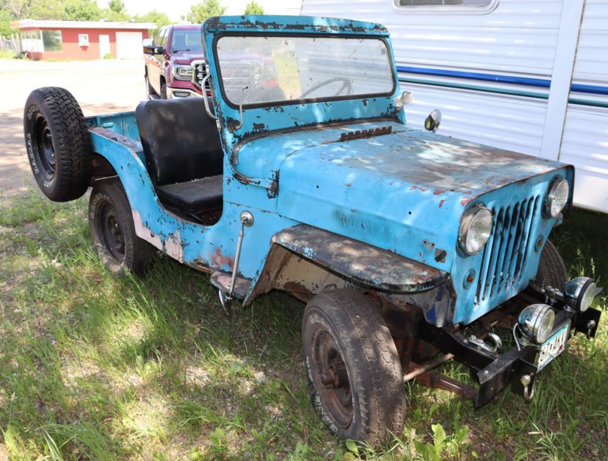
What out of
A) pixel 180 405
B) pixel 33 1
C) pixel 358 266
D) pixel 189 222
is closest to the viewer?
pixel 358 266

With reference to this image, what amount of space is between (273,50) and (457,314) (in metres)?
1.75

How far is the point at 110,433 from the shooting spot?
263cm

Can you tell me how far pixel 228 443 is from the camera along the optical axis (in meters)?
2.58

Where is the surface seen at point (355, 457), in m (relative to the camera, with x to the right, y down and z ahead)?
(0.22, 0.98, 2.41)

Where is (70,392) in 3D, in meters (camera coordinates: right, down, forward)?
(-1.20, 0.83, 2.87)

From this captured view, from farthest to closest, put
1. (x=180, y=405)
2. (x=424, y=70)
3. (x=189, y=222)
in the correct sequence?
(x=424, y=70) > (x=189, y=222) > (x=180, y=405)

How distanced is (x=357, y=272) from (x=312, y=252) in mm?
263

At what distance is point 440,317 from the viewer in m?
2.39

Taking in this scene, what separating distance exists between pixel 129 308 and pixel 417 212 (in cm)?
222

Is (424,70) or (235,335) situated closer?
(235,335)

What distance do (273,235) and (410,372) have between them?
0.89 m

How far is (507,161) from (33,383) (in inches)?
106

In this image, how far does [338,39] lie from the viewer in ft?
11.1

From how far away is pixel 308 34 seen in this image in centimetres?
324

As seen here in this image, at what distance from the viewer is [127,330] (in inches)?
134

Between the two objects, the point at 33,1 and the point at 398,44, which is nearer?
the point at 398,44

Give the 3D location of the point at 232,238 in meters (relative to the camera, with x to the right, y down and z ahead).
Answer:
(-0.39, 0.04, 3.05)

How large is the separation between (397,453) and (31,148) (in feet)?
11.5

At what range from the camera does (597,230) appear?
4895 millimetres

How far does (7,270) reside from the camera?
4.25 m

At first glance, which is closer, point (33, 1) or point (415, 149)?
point (415, 149)

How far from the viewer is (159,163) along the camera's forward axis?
3699 millimetres
